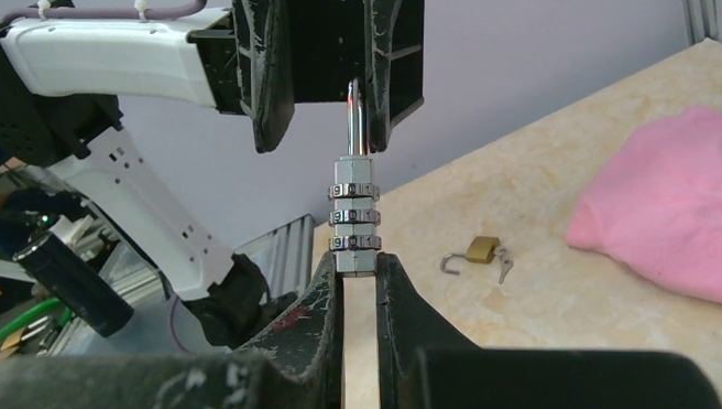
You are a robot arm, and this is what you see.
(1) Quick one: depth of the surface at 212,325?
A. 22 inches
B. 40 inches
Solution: A
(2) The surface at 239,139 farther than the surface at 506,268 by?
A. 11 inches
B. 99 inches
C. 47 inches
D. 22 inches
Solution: A
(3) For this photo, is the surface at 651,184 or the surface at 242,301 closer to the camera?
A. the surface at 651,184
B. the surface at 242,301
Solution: A
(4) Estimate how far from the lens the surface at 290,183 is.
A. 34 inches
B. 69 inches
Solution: A
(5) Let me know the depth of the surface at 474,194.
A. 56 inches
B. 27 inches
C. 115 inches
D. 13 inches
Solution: B
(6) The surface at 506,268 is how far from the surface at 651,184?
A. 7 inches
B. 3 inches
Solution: A
